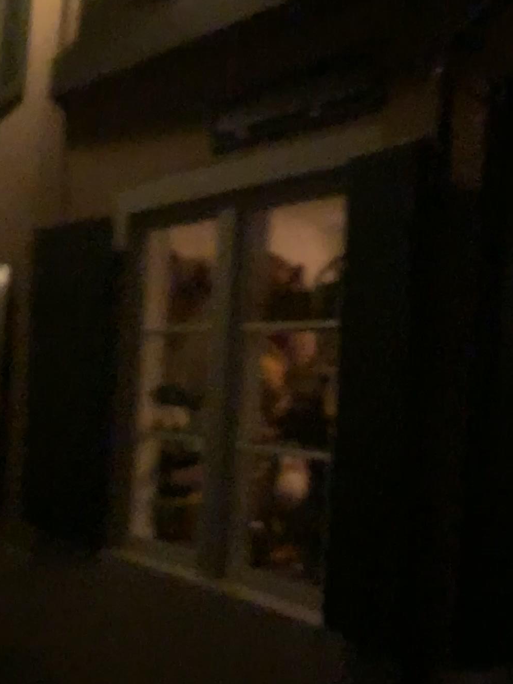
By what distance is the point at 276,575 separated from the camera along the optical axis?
10.3 feet

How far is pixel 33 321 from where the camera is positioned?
14.4 ft

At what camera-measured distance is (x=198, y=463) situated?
3.50 metres

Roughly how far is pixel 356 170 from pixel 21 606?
9.88 feet

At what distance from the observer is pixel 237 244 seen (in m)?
3.39

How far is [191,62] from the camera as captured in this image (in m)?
3.57

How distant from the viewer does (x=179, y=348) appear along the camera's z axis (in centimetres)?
421

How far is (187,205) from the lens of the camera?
3598 millimetres

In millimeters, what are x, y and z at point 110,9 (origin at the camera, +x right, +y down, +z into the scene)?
(-698, -1590, 4093)

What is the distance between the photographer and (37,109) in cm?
489

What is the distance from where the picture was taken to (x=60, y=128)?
4522mm

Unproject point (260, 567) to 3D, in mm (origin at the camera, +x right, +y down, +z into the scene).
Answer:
(16, 907, 3331)

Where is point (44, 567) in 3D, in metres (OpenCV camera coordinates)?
(-1.09, 1.16, 4.29)
